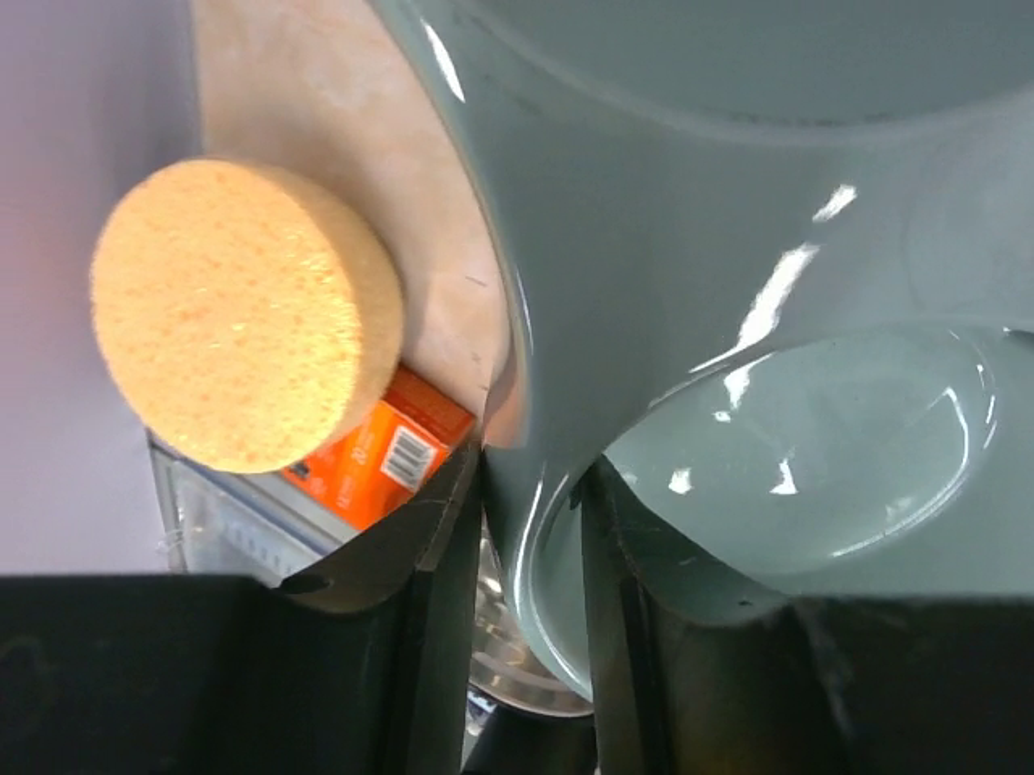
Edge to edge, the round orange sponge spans 11.0 cm.
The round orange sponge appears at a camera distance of 20.9 cm.
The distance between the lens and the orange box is 28.7 cm.
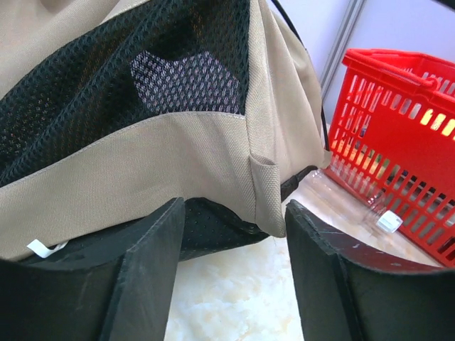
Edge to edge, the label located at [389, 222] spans 3.3 cm.
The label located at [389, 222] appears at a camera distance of 44.5 cm.
